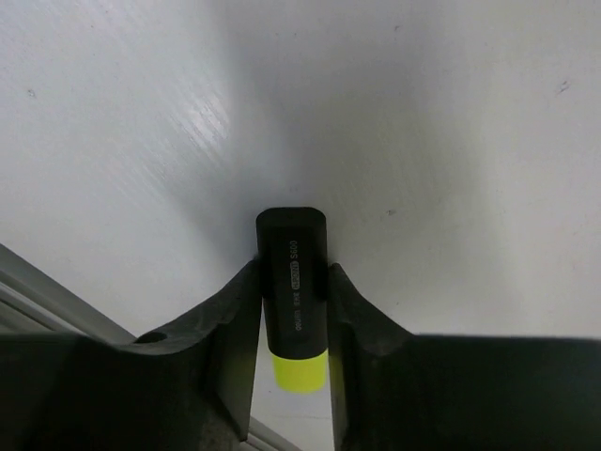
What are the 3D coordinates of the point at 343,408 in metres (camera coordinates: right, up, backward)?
(0.007, -0.040, -0.079)

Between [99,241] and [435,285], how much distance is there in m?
0.136

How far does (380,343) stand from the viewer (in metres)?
0.072

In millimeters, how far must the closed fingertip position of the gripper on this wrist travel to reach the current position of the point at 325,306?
19

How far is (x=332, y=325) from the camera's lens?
114 mm

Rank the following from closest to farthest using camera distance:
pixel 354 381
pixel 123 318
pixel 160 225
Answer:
pixel 354 381 → pixel 160 225 → pixel 123 318

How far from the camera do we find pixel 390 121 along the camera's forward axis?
11.0 cm

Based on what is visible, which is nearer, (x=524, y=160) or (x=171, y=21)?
(x=171, y=21)

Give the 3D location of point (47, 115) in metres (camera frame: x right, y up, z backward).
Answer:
(-0.076, 0.031, -0.106)

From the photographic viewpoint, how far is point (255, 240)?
13.9 centimetres

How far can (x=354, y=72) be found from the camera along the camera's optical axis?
0.100 m

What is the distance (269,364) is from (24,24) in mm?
170

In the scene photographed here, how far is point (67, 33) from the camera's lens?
0.304ft

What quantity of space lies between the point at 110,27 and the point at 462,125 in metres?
0.100

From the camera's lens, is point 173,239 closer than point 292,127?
No

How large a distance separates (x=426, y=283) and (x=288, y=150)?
85 millimetres

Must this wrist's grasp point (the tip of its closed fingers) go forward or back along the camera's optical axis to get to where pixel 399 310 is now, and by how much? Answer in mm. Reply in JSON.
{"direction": "forward", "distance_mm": 19}

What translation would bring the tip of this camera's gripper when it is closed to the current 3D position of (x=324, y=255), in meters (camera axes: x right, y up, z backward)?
(0.011, 0.007, 0.016)

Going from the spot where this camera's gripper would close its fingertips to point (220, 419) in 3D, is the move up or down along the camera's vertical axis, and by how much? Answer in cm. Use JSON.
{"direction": "down", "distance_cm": 2.5}

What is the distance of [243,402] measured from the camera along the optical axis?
11.0 centimetres

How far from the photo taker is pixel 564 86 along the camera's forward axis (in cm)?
10.4

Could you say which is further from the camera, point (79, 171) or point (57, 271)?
point (57, 271)

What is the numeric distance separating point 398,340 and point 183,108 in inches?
3.33

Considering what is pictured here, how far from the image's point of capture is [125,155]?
0.115 metres

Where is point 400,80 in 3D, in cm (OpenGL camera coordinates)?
(2.5, 4.0, -10.2)

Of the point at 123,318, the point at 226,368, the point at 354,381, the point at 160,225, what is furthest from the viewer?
the point at 123,318

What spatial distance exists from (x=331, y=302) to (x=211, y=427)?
0.052 meters
